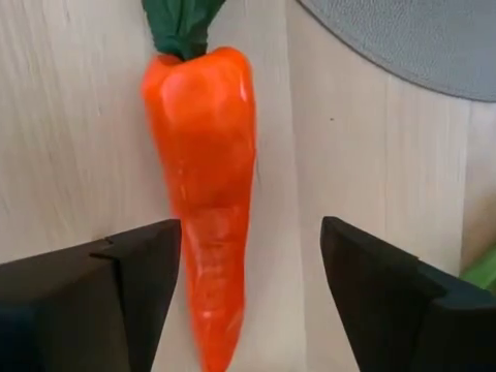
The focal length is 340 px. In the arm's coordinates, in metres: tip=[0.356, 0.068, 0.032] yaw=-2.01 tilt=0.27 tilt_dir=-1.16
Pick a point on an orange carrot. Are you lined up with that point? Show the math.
Orange carrot: at (203, 177)
Spot straight below the gripper: (230, 228)
Gap right in the picture ~ -0.012 m
Gap up in the picture ~ 0.020 m
Picture right, in the arm's axes = (cos(yaw), sin(yaw)) = (cos(-2.01), sin(-2.01)) = (-0.425, -0.905)
Picture up, in the arm's axes = (-sin(yaw), cos(yaw)) = (0.905, -0.425)
Move = gap right * picture right + gap up * picture up = -0.012 * (-0.425, -0.905) + 0.020 * (0.905, -0.425) = (0.023, 0.002) m
New position = tip + move = (0.356, 0.068) + (0.023, 0.002) = (0.379, 0.070) m
Length of the move = sqrt(0.023**2 + 0.002**2) = 0.023 m
Lined up (within 0.02 m)? 0.023 >= 0.02, so no
